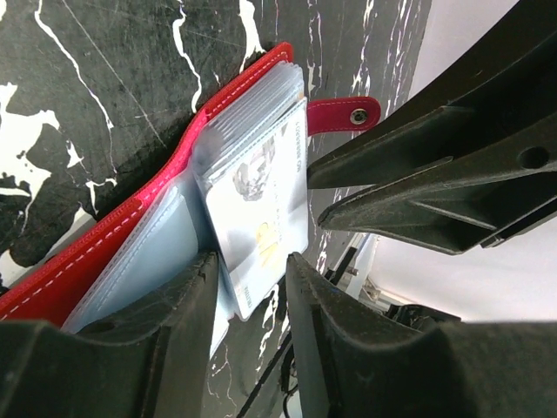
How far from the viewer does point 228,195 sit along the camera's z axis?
12.6 cm

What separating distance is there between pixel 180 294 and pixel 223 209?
0.130ft

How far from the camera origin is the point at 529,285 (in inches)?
24.97

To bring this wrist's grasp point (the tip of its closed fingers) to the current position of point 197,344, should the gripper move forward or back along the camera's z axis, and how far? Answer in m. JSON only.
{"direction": "back", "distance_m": 0.050}

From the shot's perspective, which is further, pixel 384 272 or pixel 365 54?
pixel 384 272

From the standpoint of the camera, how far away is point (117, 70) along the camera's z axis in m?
0.095

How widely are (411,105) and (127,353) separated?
155 millimetres

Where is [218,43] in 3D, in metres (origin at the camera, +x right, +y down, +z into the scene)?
(-0.020, -0.057, 0.128)

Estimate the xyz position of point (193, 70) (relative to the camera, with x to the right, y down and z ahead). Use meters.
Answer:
(-0.028, -0.045, 0.121)

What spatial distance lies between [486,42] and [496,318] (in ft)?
2.220

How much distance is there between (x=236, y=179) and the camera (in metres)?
0.126

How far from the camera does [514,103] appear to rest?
0.526 ft

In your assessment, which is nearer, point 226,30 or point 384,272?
point 226,30

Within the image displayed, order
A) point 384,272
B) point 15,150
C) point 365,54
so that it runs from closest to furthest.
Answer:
1. point 15,150
2. point 365,54
3. point 384,272

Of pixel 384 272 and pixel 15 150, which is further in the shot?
pixel 384 272

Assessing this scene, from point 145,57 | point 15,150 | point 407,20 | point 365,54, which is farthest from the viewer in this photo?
point 407,20

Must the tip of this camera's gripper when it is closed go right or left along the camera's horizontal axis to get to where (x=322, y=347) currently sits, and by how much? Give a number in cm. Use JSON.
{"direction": "right", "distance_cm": 1.9}

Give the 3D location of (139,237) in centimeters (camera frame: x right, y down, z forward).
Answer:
(-3.9, 0.8, 10.4)

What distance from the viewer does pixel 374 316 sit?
84mm

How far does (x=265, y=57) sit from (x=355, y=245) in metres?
0.424

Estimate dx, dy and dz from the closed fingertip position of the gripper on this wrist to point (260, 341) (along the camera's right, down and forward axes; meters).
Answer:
(-0.002, 0.082, 0.137)

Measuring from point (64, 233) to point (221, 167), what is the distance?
1.92 inches

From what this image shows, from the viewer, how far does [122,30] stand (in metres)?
0.092

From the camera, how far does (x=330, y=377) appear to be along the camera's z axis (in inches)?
2.47

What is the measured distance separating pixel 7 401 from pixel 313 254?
12.51 inches

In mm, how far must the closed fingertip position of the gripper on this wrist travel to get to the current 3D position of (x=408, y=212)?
79

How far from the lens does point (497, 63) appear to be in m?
0.154
